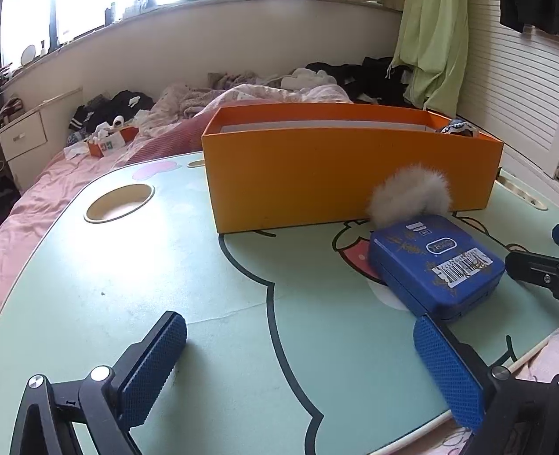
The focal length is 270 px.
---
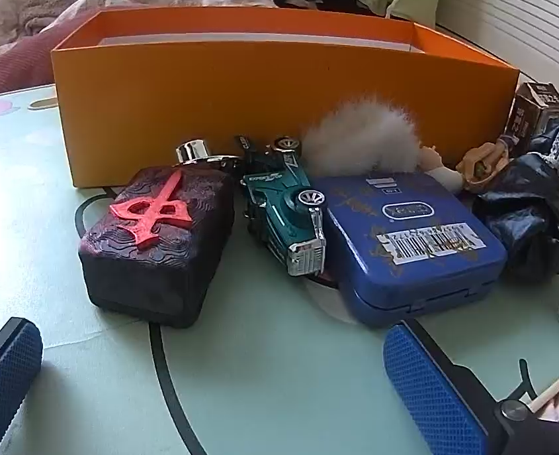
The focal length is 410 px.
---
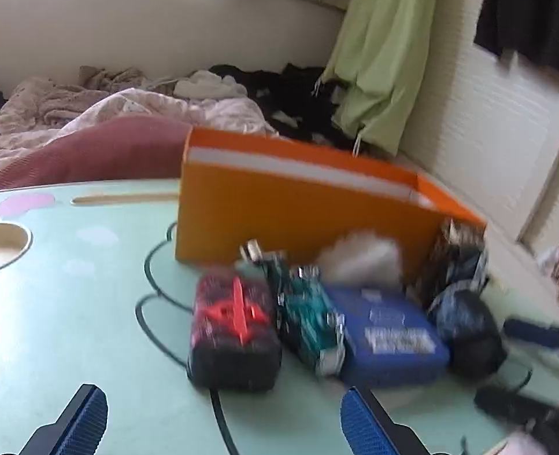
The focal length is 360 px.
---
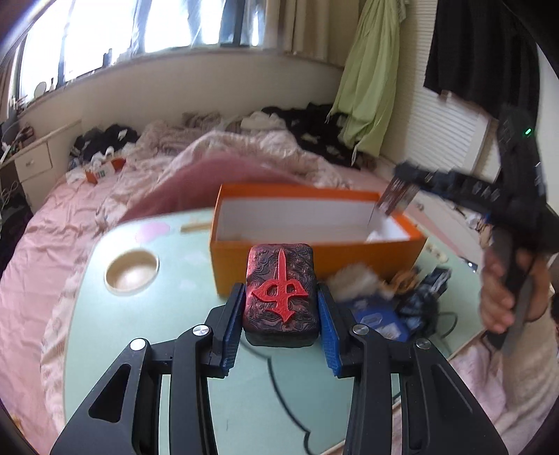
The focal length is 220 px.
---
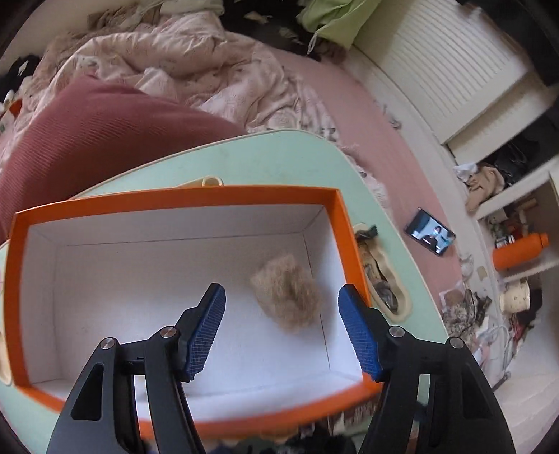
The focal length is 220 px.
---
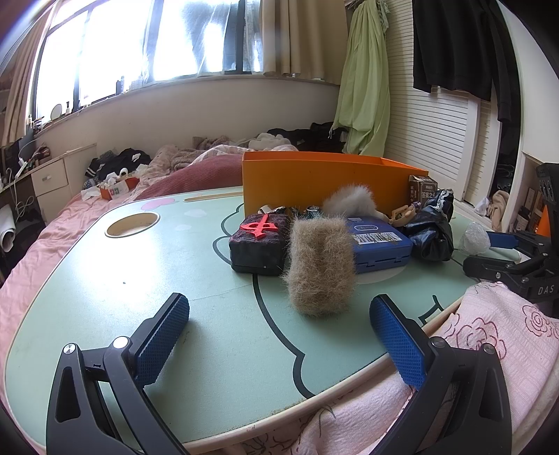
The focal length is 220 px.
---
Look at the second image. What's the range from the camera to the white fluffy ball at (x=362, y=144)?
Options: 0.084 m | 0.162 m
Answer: 0.162 m
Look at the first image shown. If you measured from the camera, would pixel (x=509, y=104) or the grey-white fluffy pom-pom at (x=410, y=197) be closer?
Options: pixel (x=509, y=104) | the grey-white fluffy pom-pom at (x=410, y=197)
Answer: the grey-white fluffy pom-pom at (x=410, y=197)
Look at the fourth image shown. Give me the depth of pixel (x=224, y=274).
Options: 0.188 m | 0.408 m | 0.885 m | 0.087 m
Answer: 0.188 m
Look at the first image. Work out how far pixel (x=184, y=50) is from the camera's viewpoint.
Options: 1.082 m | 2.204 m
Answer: 1.082 m
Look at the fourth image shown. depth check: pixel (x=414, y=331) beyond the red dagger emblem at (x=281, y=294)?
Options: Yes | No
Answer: Yes
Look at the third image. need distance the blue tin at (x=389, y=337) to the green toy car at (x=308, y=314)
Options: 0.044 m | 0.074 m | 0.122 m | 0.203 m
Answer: 0.044 m
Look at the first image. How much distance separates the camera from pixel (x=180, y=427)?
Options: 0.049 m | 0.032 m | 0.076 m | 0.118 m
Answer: 0.076 m
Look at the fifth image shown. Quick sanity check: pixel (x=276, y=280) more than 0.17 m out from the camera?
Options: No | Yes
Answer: No
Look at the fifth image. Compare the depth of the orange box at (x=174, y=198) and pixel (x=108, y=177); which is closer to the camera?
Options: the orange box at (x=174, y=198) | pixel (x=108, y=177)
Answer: the orange box at (x=174, y=198)
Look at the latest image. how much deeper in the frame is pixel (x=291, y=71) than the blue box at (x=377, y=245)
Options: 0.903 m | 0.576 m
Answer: 0.903 m
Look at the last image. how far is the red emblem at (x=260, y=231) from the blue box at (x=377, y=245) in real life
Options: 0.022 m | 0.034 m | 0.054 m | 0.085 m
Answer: 0.085 m
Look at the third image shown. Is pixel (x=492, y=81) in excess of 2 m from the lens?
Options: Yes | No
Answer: No
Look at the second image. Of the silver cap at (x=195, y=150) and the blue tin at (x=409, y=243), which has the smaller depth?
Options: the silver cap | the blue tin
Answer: the blue tin
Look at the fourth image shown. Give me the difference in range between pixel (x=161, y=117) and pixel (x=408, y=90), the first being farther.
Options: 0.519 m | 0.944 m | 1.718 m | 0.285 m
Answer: 0.285 m
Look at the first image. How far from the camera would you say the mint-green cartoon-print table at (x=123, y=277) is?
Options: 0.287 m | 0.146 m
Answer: 0.146 m
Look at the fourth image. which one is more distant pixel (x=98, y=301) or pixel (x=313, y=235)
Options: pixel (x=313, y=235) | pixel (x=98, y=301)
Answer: pixel (x=313, y=235)
